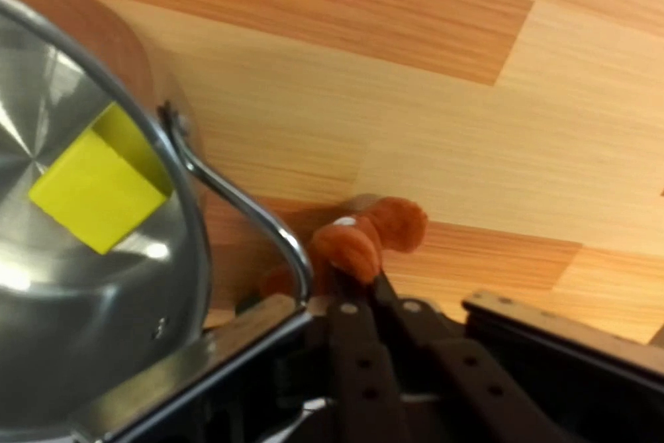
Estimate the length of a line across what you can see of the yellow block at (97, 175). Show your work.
Real span ≈ 3.2 cm
Endpoints: (69, 147), (143, 221)
Apparent span = sqrt((143 - 69)^2 + (221 - 147)^2) = 105 px
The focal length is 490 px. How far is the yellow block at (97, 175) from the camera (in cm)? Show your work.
Depth = focal length * real span / apparent span = 490 * 3.2 / 105 = 14.9 cm
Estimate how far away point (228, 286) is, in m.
0.216
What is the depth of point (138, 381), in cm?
9.9
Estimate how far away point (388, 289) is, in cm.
14.1
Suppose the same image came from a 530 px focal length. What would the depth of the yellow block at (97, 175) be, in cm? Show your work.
Depth = focal length * real span / apparent span = 530 * 3.2 / 105 = 16.2 cm
